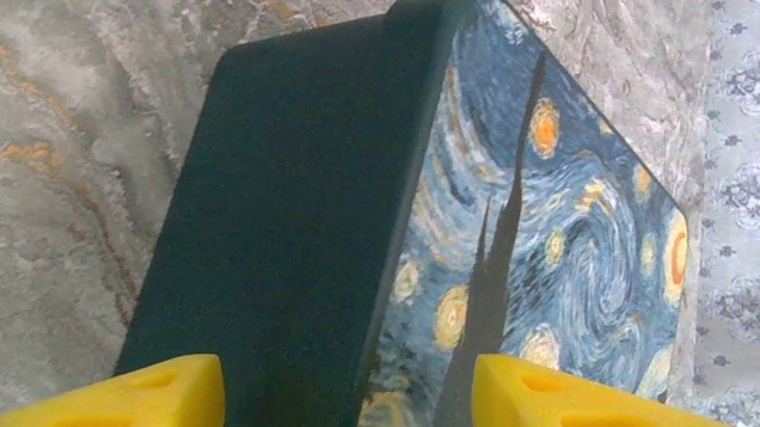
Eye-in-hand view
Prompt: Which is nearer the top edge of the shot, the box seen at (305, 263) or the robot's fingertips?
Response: The box seen at (305, 263).

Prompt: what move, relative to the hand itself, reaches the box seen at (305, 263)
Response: 0.2 inches to the left, then 0.7 inches up, then 0.4 inches forward.

